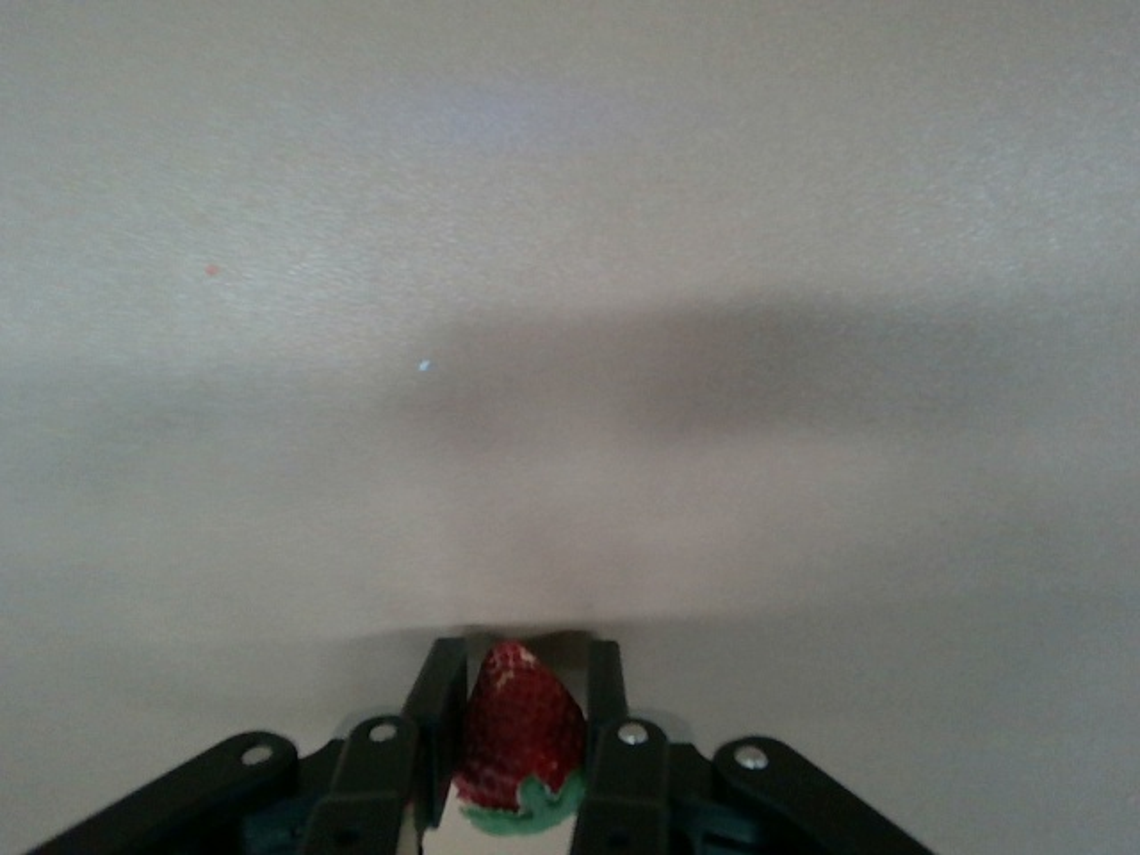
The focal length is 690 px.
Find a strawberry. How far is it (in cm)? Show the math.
Position in the image: (524, 725)
Opposite edges: (513, 814), (531, 655)
Span in the image = √((531 - 513)² + (814 - 655)²) = 160 px
Physical span ≈ 3.2 cm
Depth = focal length × physical span / span in the image = 690 × 3.2 / 160 = 13.8 cm
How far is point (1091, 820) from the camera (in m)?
0.167
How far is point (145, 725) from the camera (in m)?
0.171
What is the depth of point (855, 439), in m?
0.153
